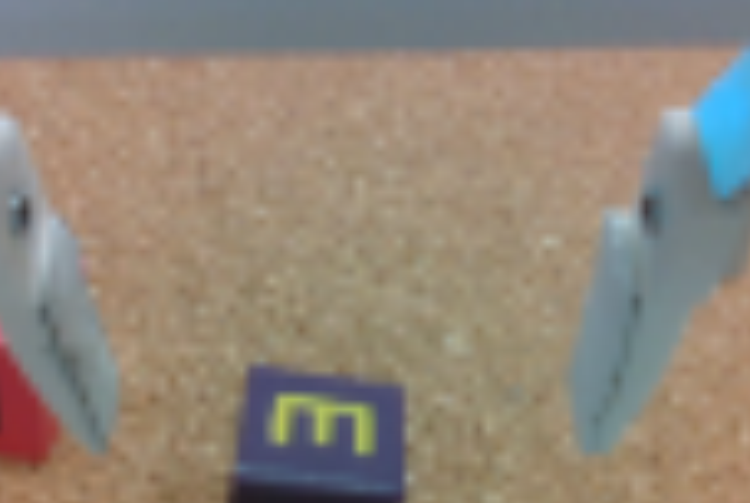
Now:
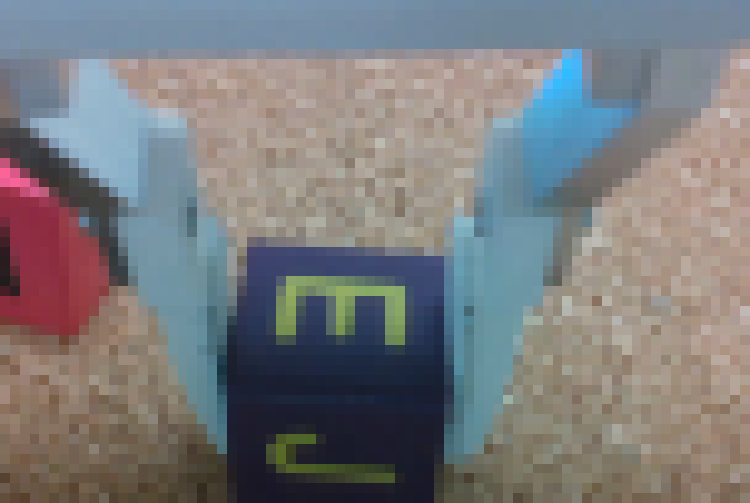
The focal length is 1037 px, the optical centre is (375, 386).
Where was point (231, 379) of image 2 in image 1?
moved
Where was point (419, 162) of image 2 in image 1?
[310, 293]
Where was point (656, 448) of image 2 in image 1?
out of view
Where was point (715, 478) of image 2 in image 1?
out of view
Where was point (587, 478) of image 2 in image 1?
out of view
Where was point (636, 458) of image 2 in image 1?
out of view
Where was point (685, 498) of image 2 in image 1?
out of view
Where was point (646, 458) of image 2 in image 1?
out of view
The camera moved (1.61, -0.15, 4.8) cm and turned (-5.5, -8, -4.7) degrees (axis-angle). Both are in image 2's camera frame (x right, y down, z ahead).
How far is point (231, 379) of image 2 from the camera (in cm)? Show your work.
In image 1: it moved, so can't triangulate
Depth ≈ 16.8 cm
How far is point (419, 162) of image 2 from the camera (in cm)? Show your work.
In image 1: (310, 293)
Lens distortion: small
Without the rotation = (310, 293) rotated by (5.5, 8, 4.7) degrees = (467, 192)
Parallax in x = 467 - 419 = 48 px
Pixels from centre = 467 - 375 = 92 px
Depth = (focal length * move right - pixels from centre * move ahead) / parallax = (1037 * 1.61 - 92 * 4.8) / 48 = (1669.57 - 441.6) / 48 = 1227.97 / 48 = 25.6 cm
